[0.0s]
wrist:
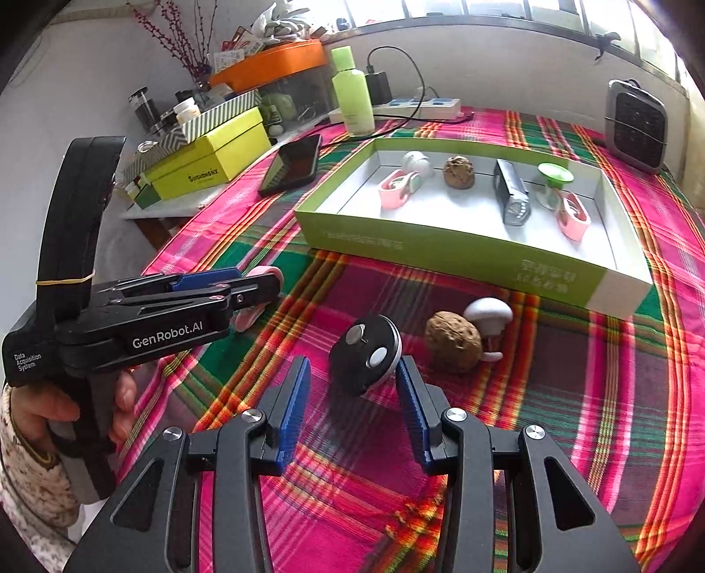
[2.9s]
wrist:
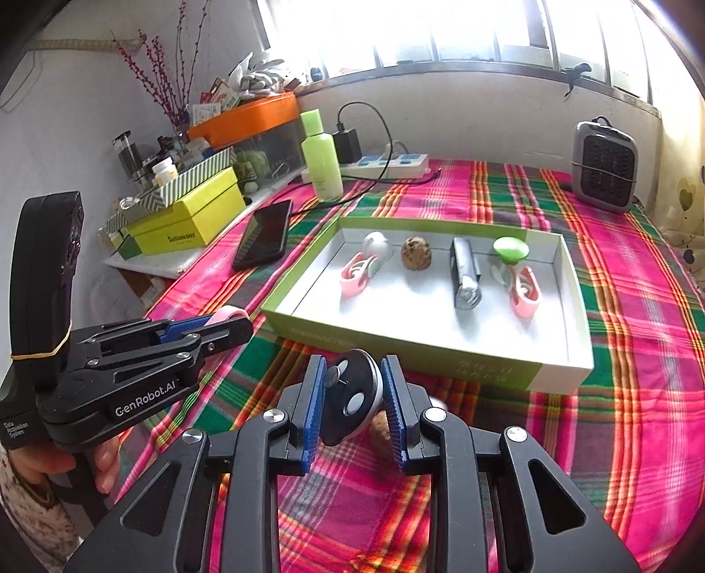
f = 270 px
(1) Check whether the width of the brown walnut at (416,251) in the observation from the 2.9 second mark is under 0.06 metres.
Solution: yes
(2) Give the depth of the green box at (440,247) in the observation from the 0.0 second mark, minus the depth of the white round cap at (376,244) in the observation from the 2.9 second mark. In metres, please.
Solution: -0.113 metres
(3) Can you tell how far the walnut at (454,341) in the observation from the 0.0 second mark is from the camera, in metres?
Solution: 0.109 metres
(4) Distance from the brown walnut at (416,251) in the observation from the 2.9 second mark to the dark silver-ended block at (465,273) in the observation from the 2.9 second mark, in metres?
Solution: 0.055 metres
